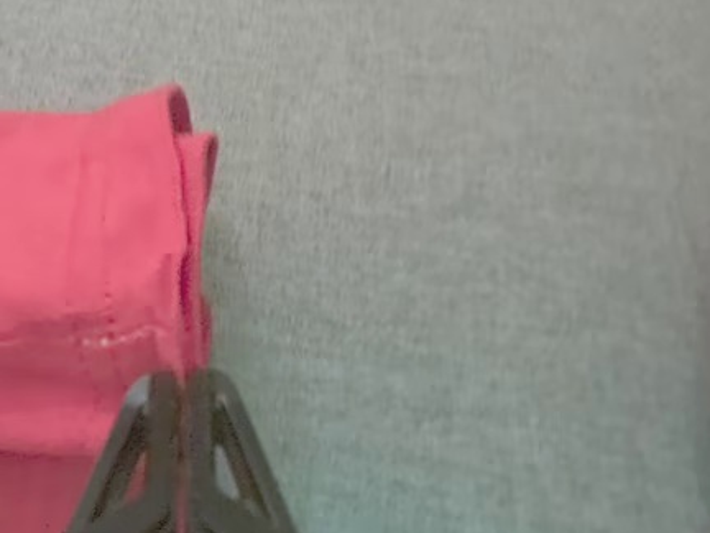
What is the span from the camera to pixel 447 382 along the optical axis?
0.522 feet

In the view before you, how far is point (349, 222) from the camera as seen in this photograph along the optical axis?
0.591 feet

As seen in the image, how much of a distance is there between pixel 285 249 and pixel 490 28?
9.9 cm

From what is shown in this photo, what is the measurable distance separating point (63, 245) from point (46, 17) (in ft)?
0.404

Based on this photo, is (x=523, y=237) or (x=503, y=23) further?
(x=503, y=23)

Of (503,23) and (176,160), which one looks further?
(503,23)

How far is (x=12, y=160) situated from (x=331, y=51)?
0.336ft

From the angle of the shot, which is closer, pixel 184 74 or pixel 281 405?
pixel 281 405

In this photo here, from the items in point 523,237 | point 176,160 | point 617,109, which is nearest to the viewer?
point 176,160

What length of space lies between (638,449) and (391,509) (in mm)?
47

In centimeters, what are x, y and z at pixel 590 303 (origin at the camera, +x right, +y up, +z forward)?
(4.6, -0.8, 17.6)

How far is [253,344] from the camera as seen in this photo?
0.514 ft

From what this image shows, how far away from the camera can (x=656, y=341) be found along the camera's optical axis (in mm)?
173

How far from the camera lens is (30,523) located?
124mm

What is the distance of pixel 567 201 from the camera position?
19.4cm

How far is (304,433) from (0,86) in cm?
11.8

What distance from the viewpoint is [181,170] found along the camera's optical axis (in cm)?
13.2

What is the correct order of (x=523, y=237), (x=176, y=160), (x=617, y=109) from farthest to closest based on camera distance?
1. (x=617, y=109)
2. (x=523, y=237)
3. (x=176, y=160)

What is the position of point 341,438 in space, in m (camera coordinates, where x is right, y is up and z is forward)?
(-0.002, -0.031, 0.148)

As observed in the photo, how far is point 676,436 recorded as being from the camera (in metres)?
0.160

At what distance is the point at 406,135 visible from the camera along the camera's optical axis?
201 millimetres

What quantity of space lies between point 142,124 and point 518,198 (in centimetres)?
8.9

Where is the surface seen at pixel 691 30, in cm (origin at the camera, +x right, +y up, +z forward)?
(8.8, 6.3, 24.7)
